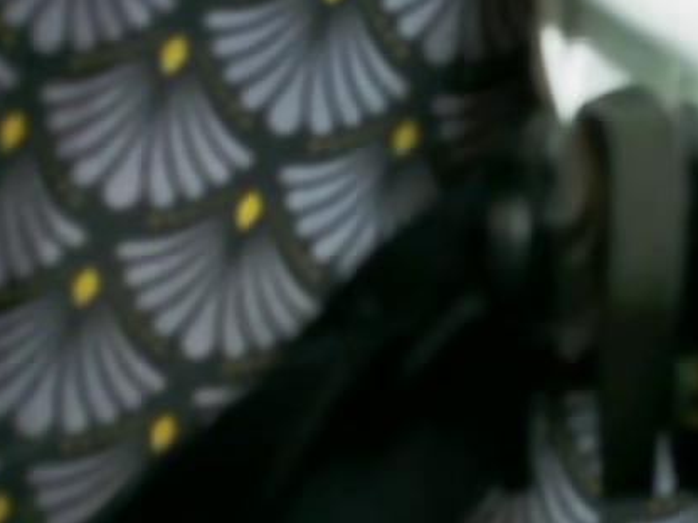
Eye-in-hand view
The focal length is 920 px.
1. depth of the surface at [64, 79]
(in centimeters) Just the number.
16.0
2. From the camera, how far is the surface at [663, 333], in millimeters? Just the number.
93
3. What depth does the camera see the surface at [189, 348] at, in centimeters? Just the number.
16.5
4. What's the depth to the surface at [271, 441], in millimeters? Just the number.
72
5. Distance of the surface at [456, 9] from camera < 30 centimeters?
Yes.
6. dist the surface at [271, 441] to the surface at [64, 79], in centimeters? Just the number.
10.5
